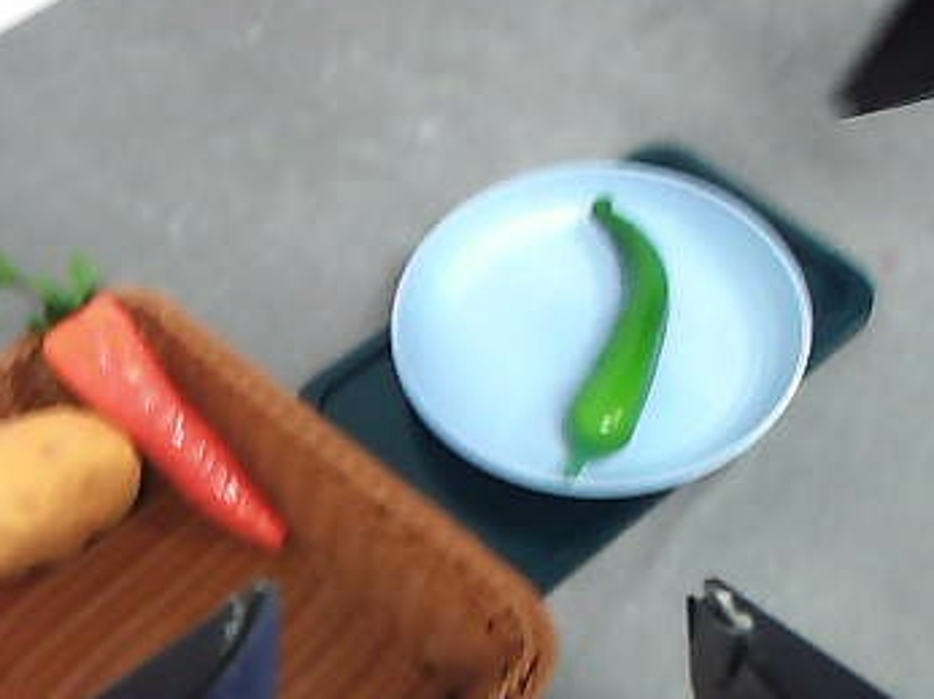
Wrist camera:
- Would the test x < width / 2 evaluate to true for the pepper seen at (608, 403)?
- No.
- Which side of the pepper seen at (608, 403) would you tap to send it away from the middle of the picture, right or left?
- Left.
